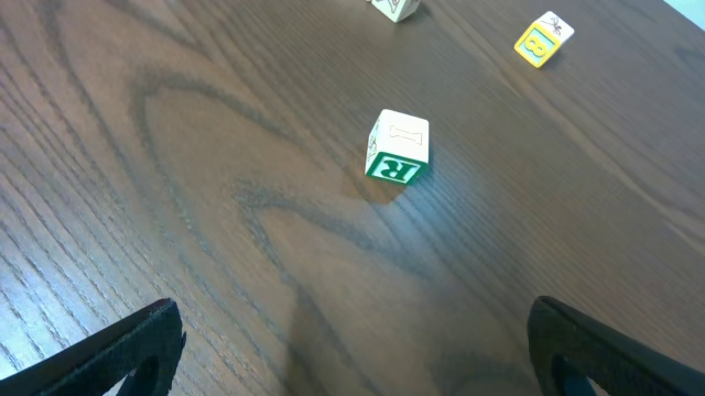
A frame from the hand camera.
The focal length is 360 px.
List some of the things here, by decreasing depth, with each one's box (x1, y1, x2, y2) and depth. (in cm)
- yellow white letter block: [514, 11, 574, 68], 29.6 cm
- white toy block: [366, 109, 430, 185], 20.2 cm

